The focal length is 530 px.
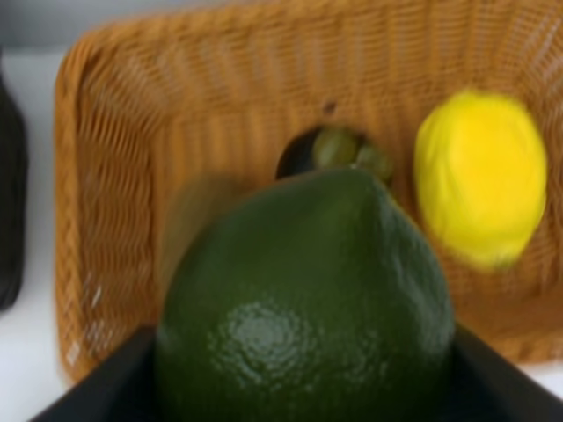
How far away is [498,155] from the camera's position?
0.869ft

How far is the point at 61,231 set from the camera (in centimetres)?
27.3

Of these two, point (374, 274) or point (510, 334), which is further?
point (510, 334)

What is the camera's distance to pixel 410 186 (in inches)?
13.02

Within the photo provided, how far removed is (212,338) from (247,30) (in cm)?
25.3

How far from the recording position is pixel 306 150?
0.29m

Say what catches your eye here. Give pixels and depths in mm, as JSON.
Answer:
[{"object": "orange basket", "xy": [106, 176], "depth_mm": 300}]

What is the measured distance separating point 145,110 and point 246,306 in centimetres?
27.9

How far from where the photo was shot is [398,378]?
0.278 ft

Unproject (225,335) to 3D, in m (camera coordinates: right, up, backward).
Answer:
(-0.009, -0.019, -0.084)

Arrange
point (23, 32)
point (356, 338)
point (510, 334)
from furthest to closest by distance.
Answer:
point (23, 32)
point (510, 334)
point (356, 338)

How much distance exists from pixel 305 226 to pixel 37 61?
356mm

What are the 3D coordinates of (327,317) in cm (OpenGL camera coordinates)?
(0.7, -1.6, -8.2)

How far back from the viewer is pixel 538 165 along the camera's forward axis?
0.27 metres

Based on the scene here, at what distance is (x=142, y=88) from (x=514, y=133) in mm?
214

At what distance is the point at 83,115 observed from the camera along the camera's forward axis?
0.29 metres

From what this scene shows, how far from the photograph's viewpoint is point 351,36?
1.034 feet

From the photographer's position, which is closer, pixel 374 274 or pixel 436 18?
pixel 374 274
